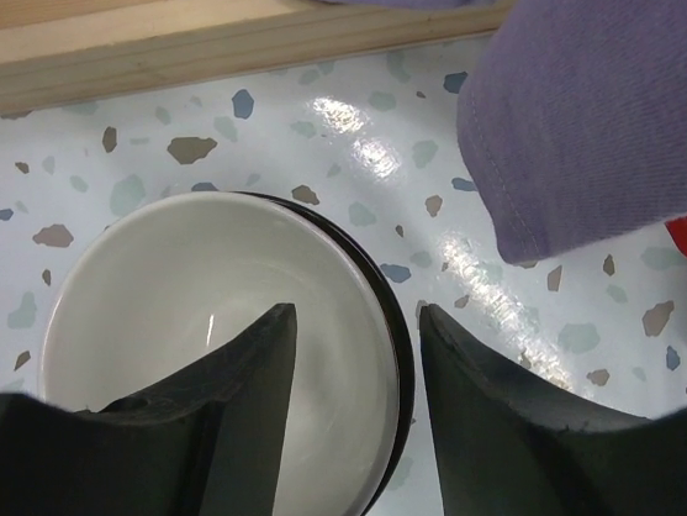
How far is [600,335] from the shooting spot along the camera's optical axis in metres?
0.240

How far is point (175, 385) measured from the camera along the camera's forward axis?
87 mm

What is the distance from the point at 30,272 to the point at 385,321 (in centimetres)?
22.0

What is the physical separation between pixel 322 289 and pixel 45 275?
7.12 inches

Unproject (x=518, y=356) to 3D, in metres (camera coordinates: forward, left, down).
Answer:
(0.243, -0.089, 0.050)

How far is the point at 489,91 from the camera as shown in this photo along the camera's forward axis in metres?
0.110

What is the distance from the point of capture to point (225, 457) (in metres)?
0.079

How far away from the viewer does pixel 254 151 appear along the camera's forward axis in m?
0.258

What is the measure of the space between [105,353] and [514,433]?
0.518 ft

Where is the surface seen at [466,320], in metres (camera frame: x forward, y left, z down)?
(0.246, -0.063, 0.032)

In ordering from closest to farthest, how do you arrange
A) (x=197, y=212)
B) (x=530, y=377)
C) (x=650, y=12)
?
(x=650, y=12)
(x=530, y=377)
(x=197, y=212)

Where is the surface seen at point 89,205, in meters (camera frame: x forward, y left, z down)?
(0.266, 0.137, -0.028)

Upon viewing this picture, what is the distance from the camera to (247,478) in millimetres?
93

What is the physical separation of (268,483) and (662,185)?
0.099m

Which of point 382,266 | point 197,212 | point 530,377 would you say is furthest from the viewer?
point 382,266

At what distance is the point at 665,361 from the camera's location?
23.7 cm

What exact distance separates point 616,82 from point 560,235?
41mm

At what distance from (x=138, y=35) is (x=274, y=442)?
0.182 metres

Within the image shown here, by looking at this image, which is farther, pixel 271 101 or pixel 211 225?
pixel 271 101

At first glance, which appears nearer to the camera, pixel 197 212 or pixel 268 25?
pixel 197 212

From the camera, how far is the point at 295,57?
0.248 m

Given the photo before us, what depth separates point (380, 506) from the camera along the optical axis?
0.247m

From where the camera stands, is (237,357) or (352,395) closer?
(237,357)
